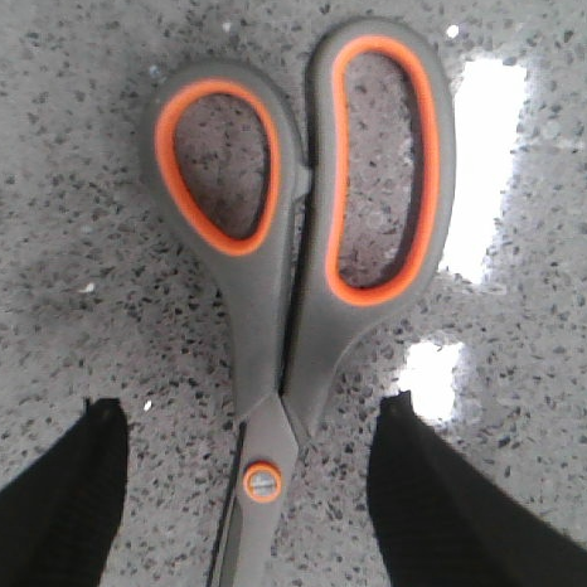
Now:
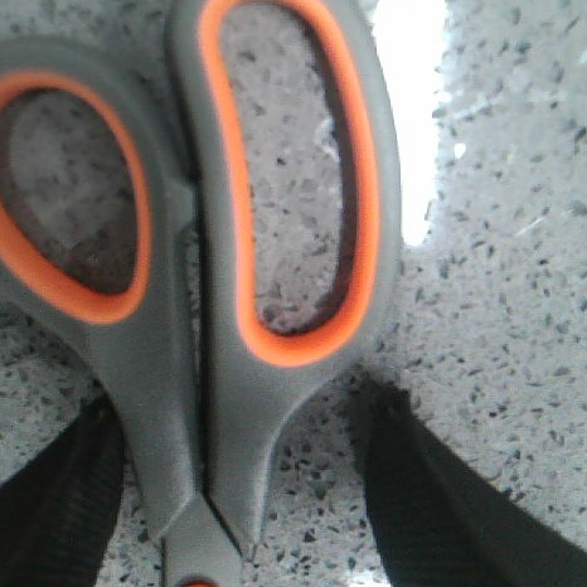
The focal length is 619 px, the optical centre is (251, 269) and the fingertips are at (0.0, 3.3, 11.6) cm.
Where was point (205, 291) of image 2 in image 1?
[304, 248]
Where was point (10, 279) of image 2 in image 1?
[176, 214]
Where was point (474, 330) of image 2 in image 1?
[496, 308]
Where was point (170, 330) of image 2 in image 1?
[275, 270]
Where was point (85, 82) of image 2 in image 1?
[253, 91]
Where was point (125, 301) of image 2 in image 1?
[248, 244]
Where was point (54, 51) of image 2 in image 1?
[237, 68]
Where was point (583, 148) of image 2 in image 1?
out of view
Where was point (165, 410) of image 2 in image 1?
[262, 327]
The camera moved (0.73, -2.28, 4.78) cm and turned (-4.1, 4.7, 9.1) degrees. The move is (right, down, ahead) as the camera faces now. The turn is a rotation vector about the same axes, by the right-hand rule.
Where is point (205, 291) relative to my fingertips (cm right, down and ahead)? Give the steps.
In image 1: (304, 248)
Lens distortion: small
Corrected for the turn = (304, 248) rotated by (4.1, -4.7, -9.1) degrees = (246, 200)
Disparity in y = 200 - 291 = -91 px
Pixels from centre = 200 - 269 = -69 px
Depth = (focal length · move down - pixels from centre · move ahead) / disparity = (619 · (-2.28) - (-69) · 4.78) / (-91) = (-1411.32 - (-329.82)) / (-91) = -1081.5 / (-91) = 11.9 cm
Right of the camera = (x - centre x) · depth / focal length = (205 - 251) · 11.9 / 619 = -0.9 cm
Down from the camera = (y - centre y) · depth / focal length = (291 - 269) · 11.9 / 619 = 0.4 cm
From the fingertips = (right, down, depth) - fingertips = (-0.9, 0.4, 11.9) - (0.0, 3.3, 11.6) = (-0.9, -2.9, 0.3) cm
If I closed now, would that point be between the fingertips? no
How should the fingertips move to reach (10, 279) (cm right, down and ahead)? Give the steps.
In image 1: (176, 214)
Lens distortion: small
Corrected for the turn = (176, 214) rotated by (4.1, -4.7, -9.1) degrees = (112, 185)
Disparity in x = 112 - 10 = 102 px
Pixels from centre = 112 - 251 = -139 px
Depth = (focal length · move right - pixels from centre · move ahead) / disparity = (619 · 0.73 - (-139) · 4.78) / 102 = (451.87 - (-664.42)) / 102 = 1116.29 / 102 = 10.9 cm
Right of the camera = (x - centre x) · depth / focal length = (10 - 251) · 10.9 / 619 = -4.2 cm
Down from the camera = (y - centre y) · depth / focal length = (279 - 269) · 10.9 / 619 = 0.2 cm
From the fingertips = (right, down, depth) - fingertips = (-4.2, 0.2, 10.9) - (0.0, 3.3, 11.6) = (-4.2, -3.1, -0.7) cm
If I closed now, would that point be between the fingertips? no
